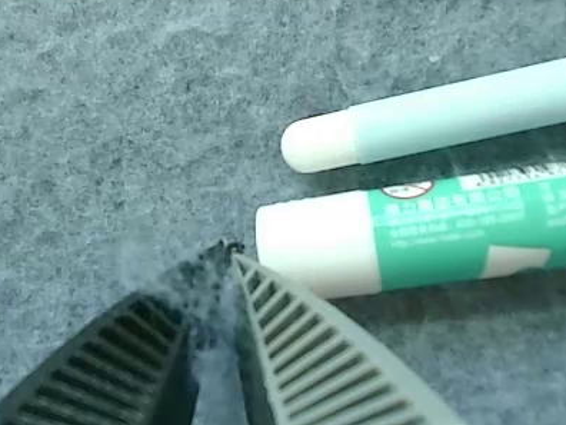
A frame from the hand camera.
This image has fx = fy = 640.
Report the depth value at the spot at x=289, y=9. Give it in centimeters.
That's 14.0 centimeters.
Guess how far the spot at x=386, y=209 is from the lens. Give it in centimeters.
Roughly 11.8 centimeters.
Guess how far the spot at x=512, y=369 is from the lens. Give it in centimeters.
The spot at x=512, y=369 sits about 13.1 centimeters away.
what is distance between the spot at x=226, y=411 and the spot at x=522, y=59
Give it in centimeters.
Close to 9.3 centimeters.
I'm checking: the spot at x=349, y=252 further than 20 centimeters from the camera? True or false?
false
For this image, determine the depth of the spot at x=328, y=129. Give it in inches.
Estimated at 5.1 inches.
